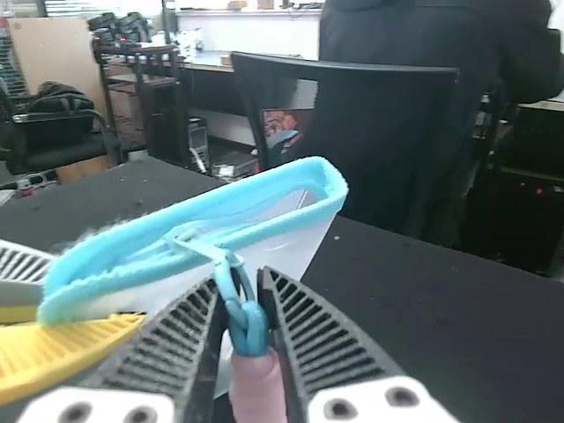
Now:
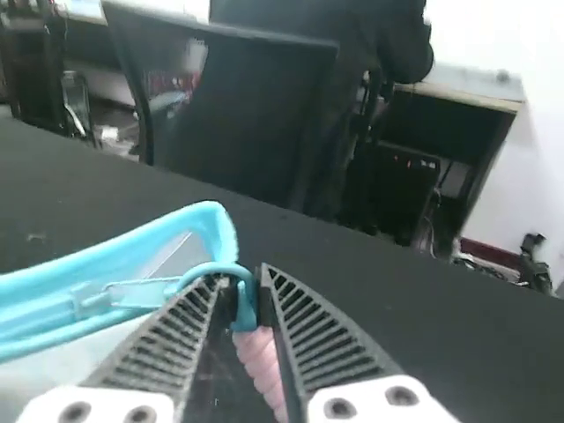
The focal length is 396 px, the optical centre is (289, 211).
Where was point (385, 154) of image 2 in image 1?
[509, 181]
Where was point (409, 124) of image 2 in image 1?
[536, 147]
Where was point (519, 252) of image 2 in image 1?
out of view
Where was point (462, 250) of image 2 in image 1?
out of view
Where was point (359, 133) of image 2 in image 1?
[481, 159]
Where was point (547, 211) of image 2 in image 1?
out of view
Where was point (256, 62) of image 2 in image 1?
[369, 93]
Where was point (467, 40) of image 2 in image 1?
out of view
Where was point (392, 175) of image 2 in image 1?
[518, 204]
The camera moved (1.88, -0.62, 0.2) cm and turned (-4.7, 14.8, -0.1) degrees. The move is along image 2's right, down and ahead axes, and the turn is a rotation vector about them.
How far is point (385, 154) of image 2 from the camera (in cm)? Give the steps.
In image 1: (509, 181)
Lens distortion: small
With the camera's turn undone = (509, 181) rotated by (4.7, -14.8, 0.1) degrees = (391, 153)
Disparity in x = 391 - 385 = 6 px, too small to triangulate
Depth ≈ 156.5 cm
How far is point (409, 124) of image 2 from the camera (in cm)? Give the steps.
In image 1: (536, 147)
Lens distortion: small
With the camera's turn undone = (536, 147) rotated by (4.7, -14.8, 0.1) degrees = (414, 123)
Disparity in x = 414 - 409 = 5 px, too small to triangulate
Depth ≈ 155.5 cm
